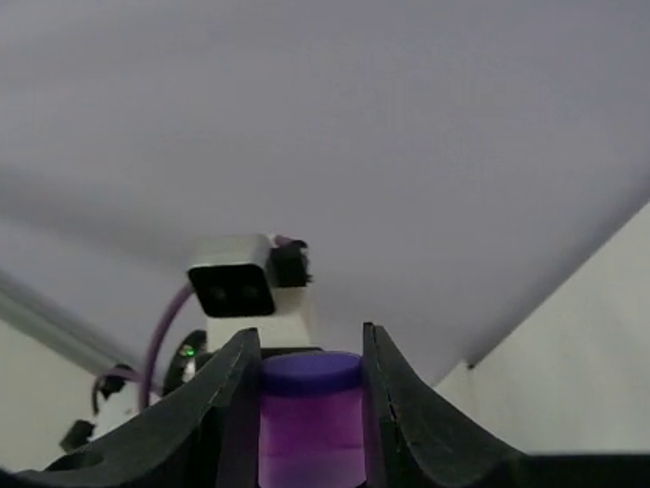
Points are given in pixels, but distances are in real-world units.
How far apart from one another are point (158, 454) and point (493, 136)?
63.1cm

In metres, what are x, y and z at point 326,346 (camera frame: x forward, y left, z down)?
(0.796, -0.002, 0.133)

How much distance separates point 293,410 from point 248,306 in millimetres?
211

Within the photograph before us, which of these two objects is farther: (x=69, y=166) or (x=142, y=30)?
(x=69, y=166)

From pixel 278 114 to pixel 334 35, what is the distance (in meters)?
0.103

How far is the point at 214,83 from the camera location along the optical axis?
0.663 meters

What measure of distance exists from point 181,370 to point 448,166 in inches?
15.67

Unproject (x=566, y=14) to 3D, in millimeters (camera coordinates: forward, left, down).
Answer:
(598, -235, -223)

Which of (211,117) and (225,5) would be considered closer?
(225,5)

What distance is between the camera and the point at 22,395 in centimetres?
92.4

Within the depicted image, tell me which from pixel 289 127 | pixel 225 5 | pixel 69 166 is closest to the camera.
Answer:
pixel 225 5

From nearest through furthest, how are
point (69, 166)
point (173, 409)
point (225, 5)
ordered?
point (173, 409) → point (225, 5) → point (69, 166)

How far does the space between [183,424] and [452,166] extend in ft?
2.033

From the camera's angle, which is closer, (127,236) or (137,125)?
(137,125)

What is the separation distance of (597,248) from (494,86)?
8.76 inches

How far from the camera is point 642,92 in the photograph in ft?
2.028

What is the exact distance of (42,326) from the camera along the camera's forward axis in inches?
31.37

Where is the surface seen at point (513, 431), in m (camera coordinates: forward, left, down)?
(0.597, -0.185, 0.184)

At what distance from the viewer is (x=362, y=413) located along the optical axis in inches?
5.05

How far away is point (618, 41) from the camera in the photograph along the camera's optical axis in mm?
602

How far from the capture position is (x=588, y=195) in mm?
669

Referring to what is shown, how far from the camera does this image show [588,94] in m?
0.626

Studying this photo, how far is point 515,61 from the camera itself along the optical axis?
24.48 inches
